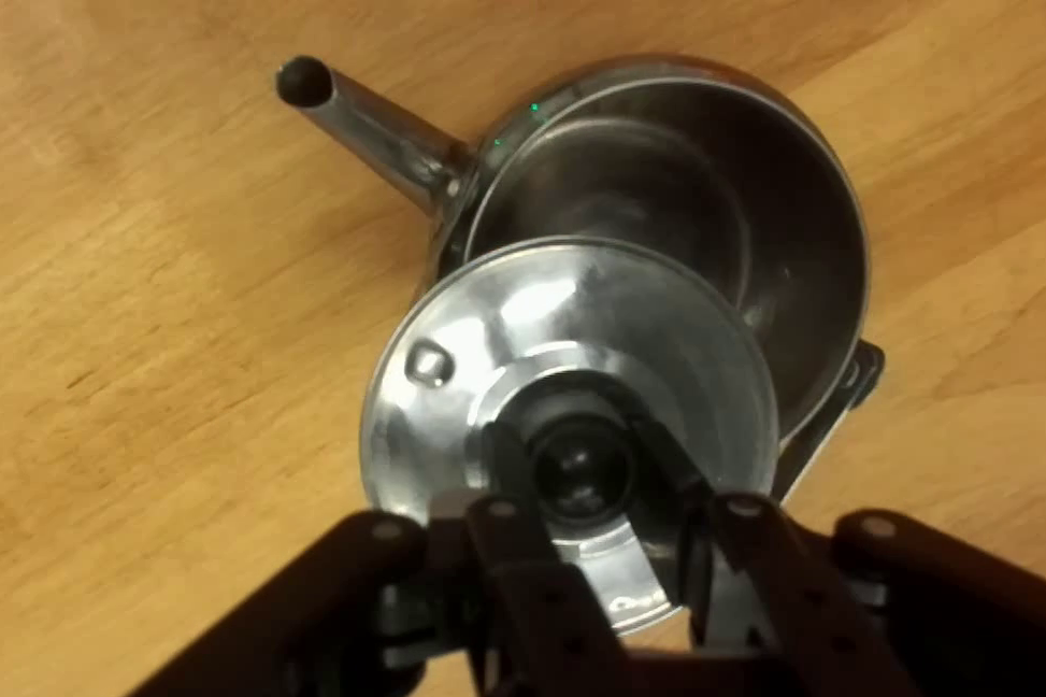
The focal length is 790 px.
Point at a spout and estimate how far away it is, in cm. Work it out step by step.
Pixel: (406, 148)
Edges: (351, 150), (388, 102)
Size in pixels = sqrt((388 - 351)^2 + (150 - 102)^2) = 61 px
Physical size: about 1.5 cm
Distance from the camera = focal length * physical size / size in pixels = 790 * 1.5 / 61 = 19.4 cm
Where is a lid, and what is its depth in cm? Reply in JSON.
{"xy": [564, 308], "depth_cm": 17.5}
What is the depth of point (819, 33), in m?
0.243
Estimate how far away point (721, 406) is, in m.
0.178
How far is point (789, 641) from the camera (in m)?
0.091
